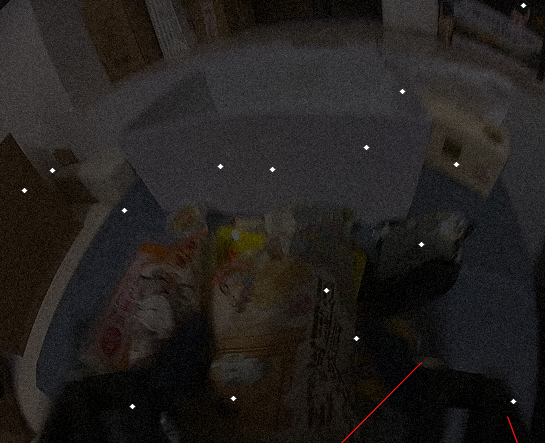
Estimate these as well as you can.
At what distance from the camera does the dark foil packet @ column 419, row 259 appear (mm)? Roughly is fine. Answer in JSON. {"answer_mm": 139}
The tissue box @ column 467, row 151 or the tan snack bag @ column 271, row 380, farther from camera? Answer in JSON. {"answer": "tissue box"}
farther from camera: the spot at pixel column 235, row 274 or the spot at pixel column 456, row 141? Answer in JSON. {"answer": "spot at pixel column 456, row 141"}
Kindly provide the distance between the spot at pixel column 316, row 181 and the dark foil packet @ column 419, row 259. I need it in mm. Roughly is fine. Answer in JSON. {"answer_mm": 104}
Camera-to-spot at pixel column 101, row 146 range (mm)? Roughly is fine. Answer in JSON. {"answer_mm": 712}
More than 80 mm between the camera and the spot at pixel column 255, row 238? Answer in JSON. {"answer": true}
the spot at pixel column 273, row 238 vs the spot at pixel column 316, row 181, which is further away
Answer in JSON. {"answer": "spot at pixel column 316, row 181"}
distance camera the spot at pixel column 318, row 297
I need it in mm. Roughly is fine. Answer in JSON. {"answer_mm": 92}
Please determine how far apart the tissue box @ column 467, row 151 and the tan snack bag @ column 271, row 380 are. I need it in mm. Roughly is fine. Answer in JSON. {"answer_mm": 296}
